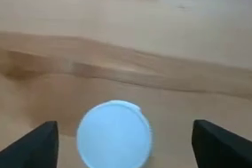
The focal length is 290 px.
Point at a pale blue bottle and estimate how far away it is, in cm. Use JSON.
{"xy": [114, 139], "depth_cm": 10.2}
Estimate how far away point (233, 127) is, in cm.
15.2
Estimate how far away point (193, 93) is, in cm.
16.0
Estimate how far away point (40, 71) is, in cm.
18.0
